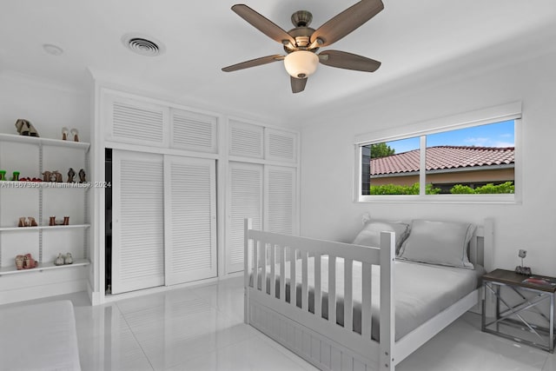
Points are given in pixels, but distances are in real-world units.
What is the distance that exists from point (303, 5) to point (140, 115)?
2.16 meters

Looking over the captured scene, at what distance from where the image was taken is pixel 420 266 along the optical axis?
260cm

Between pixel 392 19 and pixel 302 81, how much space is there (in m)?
0.73

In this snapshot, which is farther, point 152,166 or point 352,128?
point 352,128

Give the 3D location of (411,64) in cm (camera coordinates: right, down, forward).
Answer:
(123, -111, 267)

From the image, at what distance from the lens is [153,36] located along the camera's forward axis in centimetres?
222

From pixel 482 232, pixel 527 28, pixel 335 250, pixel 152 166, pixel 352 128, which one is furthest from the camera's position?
pixel 352 128

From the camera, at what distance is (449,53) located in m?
2.45

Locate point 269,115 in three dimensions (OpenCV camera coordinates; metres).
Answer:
(-0.12, -1.02, 4.27)

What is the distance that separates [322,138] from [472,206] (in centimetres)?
215

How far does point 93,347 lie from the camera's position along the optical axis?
82.0 inches

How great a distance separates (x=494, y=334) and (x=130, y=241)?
345 centimetres

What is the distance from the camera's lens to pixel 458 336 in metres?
2.27

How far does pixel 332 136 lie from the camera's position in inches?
164

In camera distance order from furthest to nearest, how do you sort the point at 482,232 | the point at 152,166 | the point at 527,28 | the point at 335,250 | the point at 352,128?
the point at 352,128
the point at 152,166
the point at 482,232
the point at 527,28
the point at 335,250

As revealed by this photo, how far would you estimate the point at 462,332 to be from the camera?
2.34 meters

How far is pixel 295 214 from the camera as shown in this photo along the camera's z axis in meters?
4.62

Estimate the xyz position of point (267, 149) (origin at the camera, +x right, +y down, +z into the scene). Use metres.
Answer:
(-0.16, -0.53, 4.28)

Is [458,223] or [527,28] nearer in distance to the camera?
[527,28]

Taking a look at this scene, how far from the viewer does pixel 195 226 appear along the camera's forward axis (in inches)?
140

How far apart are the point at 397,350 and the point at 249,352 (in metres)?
1.02

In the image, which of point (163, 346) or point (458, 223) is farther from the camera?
point (458, 223)

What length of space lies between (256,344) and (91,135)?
2.58 meters
